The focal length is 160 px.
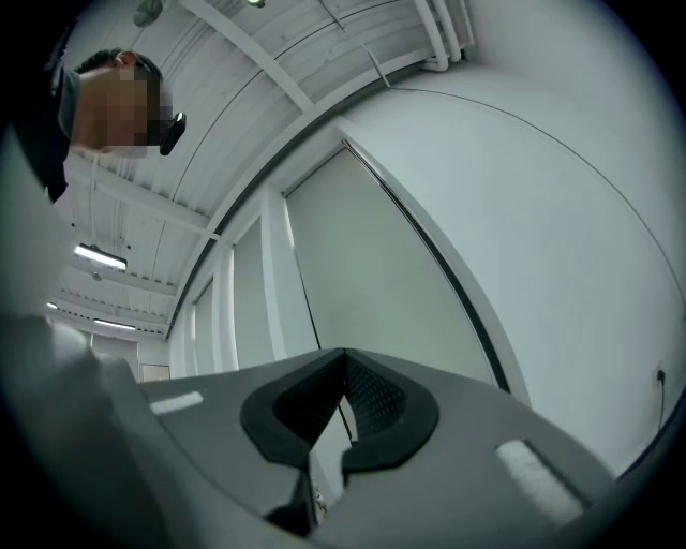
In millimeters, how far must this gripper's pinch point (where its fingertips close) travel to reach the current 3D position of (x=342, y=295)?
702

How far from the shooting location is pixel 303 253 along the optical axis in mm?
1016

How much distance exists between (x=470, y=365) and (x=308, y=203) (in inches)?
52.33

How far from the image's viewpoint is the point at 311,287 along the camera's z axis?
0.914 metres

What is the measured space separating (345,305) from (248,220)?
1382mm

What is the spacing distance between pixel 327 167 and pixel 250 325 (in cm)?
136.5

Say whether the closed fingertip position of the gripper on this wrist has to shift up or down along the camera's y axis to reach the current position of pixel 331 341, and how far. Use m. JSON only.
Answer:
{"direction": "down", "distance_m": 0.293}

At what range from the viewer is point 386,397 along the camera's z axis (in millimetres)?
68

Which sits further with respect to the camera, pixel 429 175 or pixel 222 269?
pixel 222 269

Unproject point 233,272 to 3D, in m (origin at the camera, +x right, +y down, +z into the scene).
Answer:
(-1.167, 0.006, 1.448)

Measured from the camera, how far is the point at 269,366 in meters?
0.075

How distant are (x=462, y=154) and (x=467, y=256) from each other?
42.1 cm

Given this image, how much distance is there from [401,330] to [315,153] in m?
1.405

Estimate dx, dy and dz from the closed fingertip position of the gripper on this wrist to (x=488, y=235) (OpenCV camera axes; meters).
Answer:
(0.404, -0.157, 0.258)

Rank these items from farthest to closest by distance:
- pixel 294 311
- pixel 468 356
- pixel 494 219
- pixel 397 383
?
pixel 294 311 → pixel 468 356 → pixel 494 219 → pixel 397 383

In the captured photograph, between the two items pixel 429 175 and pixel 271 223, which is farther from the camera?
pixel 271 223

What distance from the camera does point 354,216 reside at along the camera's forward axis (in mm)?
895

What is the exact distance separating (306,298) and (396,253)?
1.822 feet

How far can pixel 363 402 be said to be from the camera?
8.2 cm

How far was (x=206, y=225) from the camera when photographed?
1.425 meters

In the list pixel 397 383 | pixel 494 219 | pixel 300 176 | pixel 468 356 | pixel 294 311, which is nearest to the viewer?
pixel 397 383

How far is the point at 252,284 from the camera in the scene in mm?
1185

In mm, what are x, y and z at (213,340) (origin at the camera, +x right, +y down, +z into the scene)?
(-1142, 583, 1088)

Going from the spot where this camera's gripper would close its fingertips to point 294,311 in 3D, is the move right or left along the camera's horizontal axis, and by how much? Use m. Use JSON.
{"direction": "left", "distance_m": 0.267}

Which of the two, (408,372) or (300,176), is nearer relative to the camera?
(408,372)

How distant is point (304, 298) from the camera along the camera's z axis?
905 mm

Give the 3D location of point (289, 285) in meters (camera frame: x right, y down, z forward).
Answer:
(-0.319, 0.075, 0.866)
